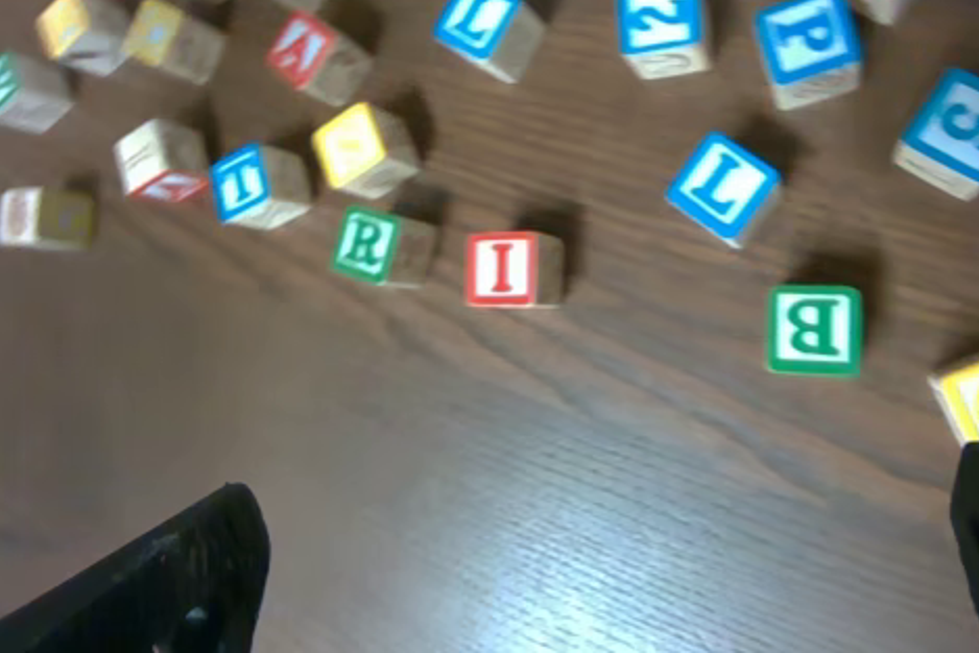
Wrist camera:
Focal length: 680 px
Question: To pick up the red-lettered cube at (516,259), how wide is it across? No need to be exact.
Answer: 4 cm.

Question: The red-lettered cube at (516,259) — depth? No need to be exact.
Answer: 27 cm.

